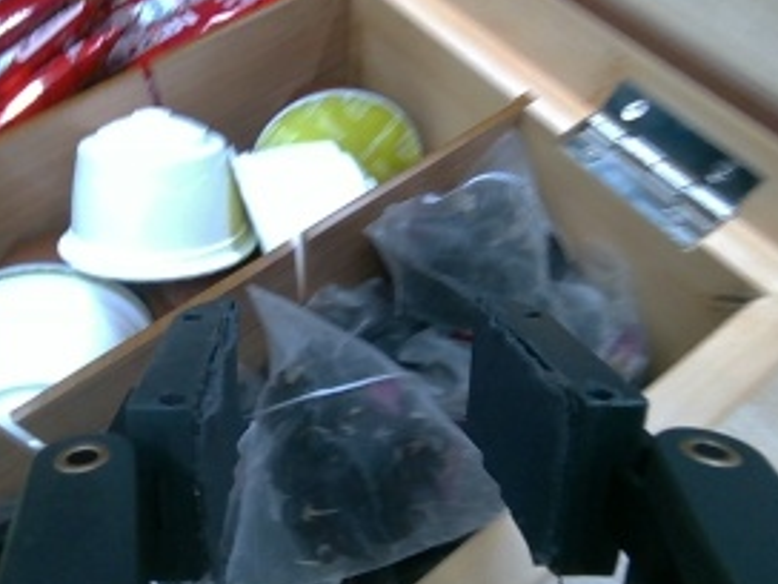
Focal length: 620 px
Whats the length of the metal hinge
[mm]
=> It's about 38 millimetres long.
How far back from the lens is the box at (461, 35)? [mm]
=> Somewhere near 165 millimetres.
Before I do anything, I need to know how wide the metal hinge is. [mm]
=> It's about 20 millimetres across.
